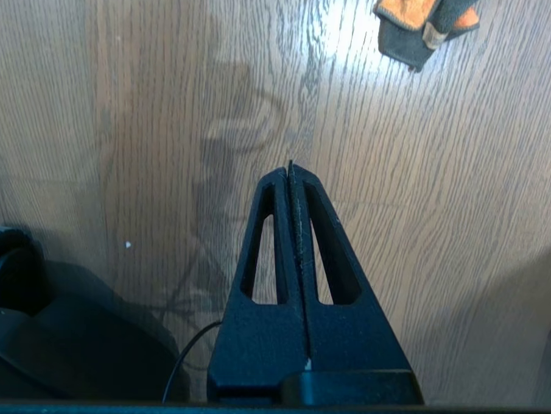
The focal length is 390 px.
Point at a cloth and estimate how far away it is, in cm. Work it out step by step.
Position in the image: (424, 9)
Edges: (380, 23), (478, 23)
Apparent span = 478 - 380 = 98 px
True span ≈ 8.7 cm
Depth = focal length · true span / apparent span = 390 · 8.7 / 98 = 34.6 cm
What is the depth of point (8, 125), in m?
0.456
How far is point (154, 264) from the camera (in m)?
0.516
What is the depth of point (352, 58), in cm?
41.1
